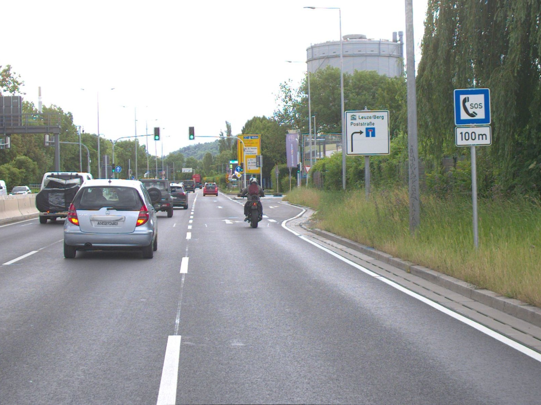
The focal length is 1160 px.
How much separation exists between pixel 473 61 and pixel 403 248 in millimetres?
6432

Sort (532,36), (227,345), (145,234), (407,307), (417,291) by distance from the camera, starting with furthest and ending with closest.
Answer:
(532,36) → (145,234) → (417,291) → (407,307) → (227,345)

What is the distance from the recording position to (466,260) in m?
17.2

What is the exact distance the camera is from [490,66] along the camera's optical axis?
2888 cm

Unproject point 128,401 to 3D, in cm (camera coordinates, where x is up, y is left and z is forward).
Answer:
(-139, 100, 814)

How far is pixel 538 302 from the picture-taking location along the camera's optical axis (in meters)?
13.0

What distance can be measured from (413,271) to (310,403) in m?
11.8

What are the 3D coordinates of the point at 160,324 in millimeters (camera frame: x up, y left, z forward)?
(-1313, 1190, 12486)

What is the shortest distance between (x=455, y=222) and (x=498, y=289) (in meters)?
8.83

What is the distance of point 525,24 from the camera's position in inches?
961

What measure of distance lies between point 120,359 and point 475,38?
60.1ft

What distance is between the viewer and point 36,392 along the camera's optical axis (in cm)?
853

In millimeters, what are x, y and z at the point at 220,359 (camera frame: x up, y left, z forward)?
(-1370, 439, 10133)

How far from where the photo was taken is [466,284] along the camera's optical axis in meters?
16.2

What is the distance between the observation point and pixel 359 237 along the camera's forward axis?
28.3 m

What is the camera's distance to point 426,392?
8576mm

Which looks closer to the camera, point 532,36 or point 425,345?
point 425,345

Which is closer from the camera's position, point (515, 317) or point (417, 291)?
point (515, 317)

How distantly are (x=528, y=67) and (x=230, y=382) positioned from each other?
55.6 ft

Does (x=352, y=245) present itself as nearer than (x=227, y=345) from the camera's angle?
No

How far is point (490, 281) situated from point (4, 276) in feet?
25.8

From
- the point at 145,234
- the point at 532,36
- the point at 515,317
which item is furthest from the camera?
the point at 532,36

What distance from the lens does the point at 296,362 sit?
9880mm
